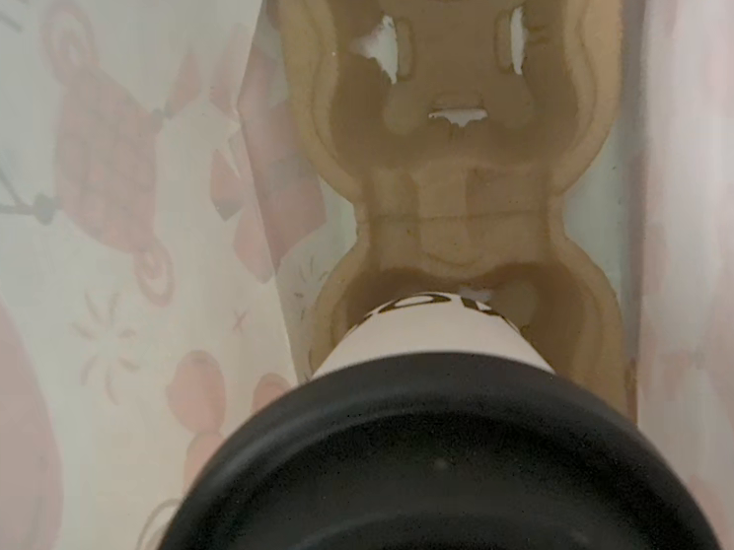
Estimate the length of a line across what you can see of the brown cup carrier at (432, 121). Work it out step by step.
Physical span ≈ 10.1 cm
Opposite edges: (297, 124), (613, 119)
Span in the image = √((613 − 297)² + (124 − 119)²) = 316 px
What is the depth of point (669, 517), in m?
0.085
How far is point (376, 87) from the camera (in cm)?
24.0
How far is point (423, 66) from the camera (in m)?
0.246
